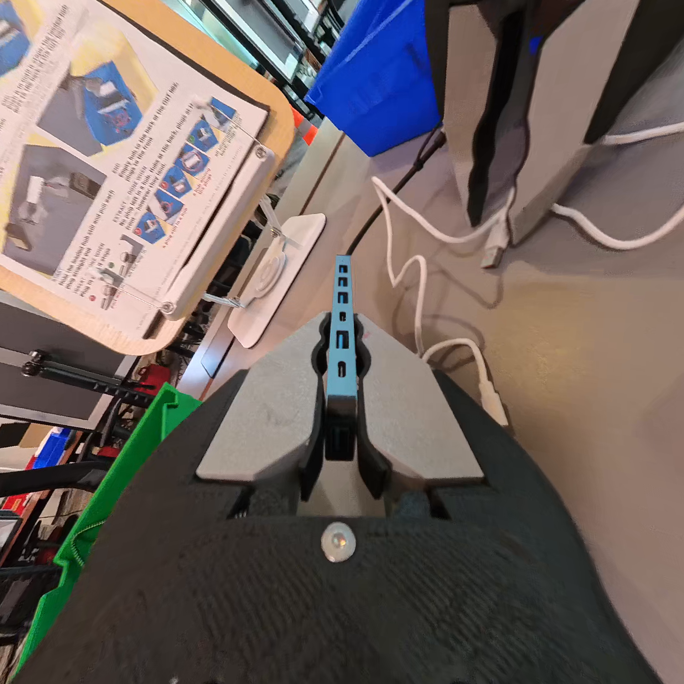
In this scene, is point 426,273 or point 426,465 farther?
point 426,273

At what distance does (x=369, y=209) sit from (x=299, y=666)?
0.360m

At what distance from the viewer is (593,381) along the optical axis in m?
0.129

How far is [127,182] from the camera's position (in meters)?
0.304

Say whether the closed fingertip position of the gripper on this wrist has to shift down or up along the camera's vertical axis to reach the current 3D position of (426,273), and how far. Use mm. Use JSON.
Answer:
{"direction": "up", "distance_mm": 36}

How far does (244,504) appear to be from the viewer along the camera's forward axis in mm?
61

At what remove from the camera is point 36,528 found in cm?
196.3

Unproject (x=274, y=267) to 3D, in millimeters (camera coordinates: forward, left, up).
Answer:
(443, 104, 115)

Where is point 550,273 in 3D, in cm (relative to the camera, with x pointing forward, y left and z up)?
(16.2, -11.7, 3.9)

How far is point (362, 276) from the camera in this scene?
29.1 cm

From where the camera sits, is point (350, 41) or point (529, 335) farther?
point (350, 41)

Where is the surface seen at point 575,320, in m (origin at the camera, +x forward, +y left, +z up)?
(0.144, -0.117, 0.011)

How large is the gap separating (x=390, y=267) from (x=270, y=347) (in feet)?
0.626

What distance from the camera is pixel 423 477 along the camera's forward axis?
0.208 feet

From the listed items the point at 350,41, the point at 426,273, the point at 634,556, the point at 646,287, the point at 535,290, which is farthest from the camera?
the point at 350,41

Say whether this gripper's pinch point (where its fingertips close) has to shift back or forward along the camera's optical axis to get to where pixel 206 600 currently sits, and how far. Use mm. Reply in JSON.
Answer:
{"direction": "back", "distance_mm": 109}

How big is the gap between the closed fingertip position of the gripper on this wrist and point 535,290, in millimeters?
112

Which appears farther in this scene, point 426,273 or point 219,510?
point 426,273

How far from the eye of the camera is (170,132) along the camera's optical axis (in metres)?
0.305

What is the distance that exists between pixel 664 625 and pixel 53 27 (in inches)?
23.61

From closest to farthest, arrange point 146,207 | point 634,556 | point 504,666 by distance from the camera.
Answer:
point 504,666 → point 634,556 → point 146,207

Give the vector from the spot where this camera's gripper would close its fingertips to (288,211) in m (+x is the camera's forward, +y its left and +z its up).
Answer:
(0.400, 0.103, 0.236)

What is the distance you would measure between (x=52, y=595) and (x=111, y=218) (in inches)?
14.00

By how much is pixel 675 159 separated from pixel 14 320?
91.5 cm

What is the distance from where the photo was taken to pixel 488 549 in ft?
0.160

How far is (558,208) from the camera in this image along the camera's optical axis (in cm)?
16.7
